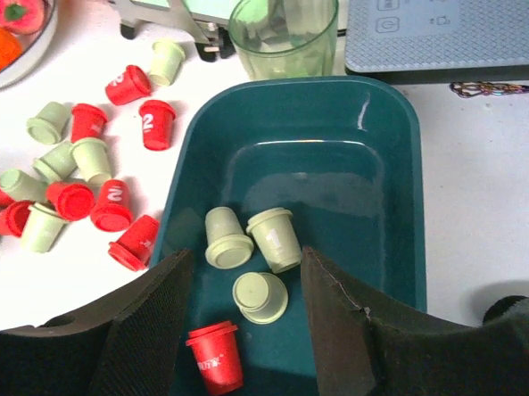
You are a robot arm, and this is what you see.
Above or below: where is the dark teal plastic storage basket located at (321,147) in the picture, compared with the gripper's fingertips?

The dark teal plastic storage basket located at (321,147) appears above the gripper's fingertips in the picture.

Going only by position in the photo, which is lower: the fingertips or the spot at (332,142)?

In the photo, the fingertips appear lower than the spot at (332,142).

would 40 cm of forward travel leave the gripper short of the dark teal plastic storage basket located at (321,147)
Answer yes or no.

no

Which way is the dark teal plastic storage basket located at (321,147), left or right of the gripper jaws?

Right, that's it.

